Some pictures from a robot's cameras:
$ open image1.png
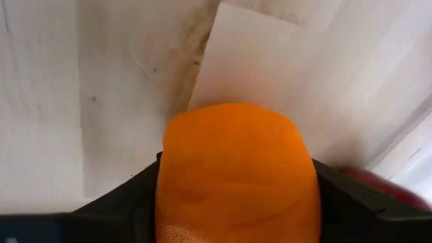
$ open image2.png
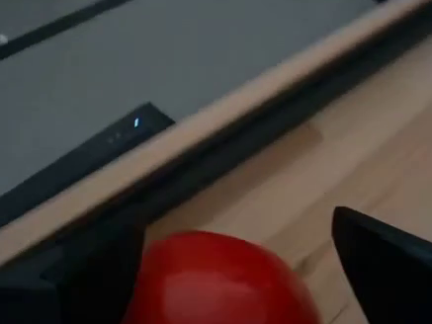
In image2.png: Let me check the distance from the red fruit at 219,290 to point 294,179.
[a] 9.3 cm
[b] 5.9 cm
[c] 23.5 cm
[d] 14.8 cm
[a] 9.3 cm
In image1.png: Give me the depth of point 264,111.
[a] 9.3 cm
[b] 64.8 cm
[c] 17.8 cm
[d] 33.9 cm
[a] 9.3 cm
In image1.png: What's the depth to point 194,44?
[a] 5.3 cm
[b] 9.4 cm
[b] 9.4 cm
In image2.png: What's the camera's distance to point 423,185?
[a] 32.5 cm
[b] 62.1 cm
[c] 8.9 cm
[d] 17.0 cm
[d] 17.0 cm
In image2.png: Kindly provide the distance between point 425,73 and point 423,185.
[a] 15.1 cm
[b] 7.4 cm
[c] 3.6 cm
[b] 7.4 cm
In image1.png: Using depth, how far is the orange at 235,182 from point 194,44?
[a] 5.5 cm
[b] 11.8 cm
[a] 5.5 cm
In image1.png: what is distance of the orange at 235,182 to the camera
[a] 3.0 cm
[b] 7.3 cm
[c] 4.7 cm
[b] 7.3 cm
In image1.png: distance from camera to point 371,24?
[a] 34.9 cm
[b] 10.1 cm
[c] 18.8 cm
[b] 10.1 cm
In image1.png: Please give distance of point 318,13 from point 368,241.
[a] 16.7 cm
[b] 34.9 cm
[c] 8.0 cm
[c] 8.0 cm
